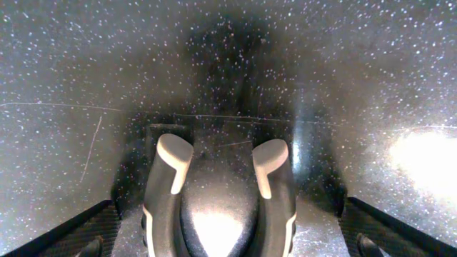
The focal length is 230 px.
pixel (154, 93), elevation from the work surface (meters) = 0.000
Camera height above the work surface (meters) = 0.082
